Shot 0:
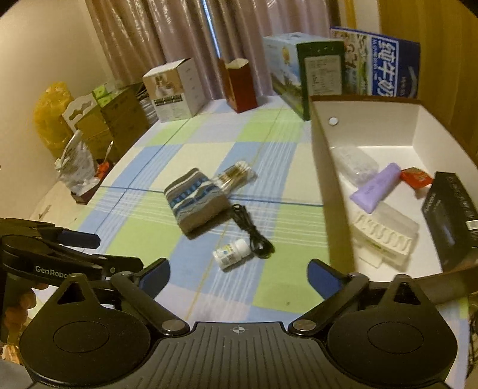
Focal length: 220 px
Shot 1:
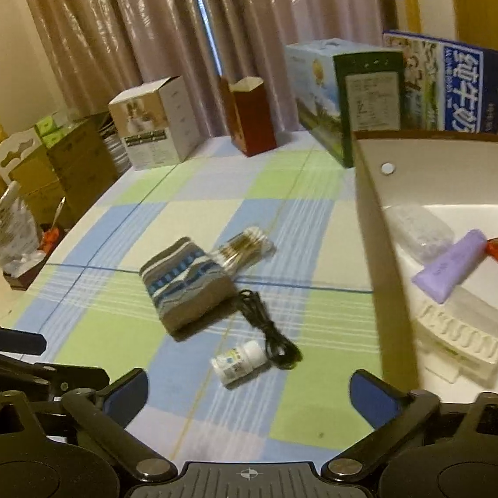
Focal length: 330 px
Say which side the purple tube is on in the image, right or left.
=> Right.
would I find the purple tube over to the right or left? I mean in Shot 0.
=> Right.
